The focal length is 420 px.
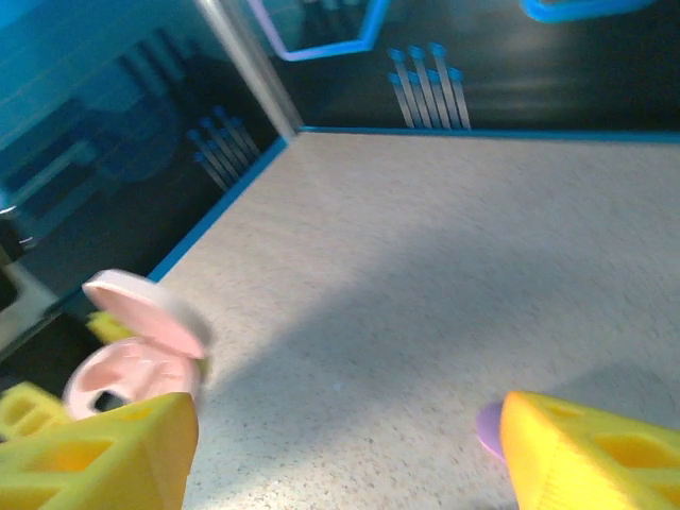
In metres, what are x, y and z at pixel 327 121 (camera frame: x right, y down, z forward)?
(-0.029, -0.291, 0.880)

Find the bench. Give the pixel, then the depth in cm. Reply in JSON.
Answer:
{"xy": [447, 265], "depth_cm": 49.4}

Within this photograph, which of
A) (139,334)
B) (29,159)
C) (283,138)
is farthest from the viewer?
(283,138)

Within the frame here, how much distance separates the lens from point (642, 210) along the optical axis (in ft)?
1.412

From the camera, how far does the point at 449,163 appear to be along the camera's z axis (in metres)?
0.618

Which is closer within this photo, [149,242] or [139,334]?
[139,334]

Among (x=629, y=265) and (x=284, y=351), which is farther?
(x=284, y=351)

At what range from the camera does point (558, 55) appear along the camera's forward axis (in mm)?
504

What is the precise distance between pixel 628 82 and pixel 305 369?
0.504 metres

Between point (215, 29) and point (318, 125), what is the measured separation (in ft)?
0.886

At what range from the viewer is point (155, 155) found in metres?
0.765

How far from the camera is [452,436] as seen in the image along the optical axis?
36.7 centimetres

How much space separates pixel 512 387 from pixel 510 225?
0.202 metres

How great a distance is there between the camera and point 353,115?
0.812 metres

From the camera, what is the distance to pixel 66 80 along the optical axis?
2.114ft

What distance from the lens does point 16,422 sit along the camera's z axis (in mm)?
162

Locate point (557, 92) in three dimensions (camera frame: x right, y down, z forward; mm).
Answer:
(283, -218, 540)

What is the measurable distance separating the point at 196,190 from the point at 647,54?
2.436ft
